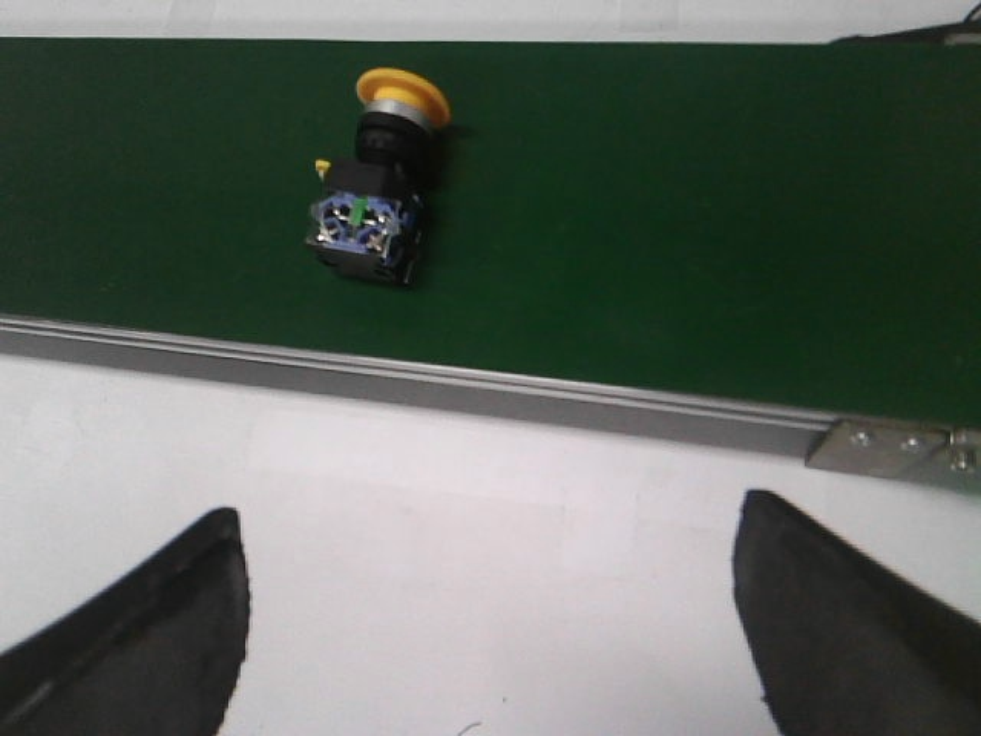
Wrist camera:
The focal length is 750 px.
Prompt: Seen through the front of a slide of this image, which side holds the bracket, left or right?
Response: right

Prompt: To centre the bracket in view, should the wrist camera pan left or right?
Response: right

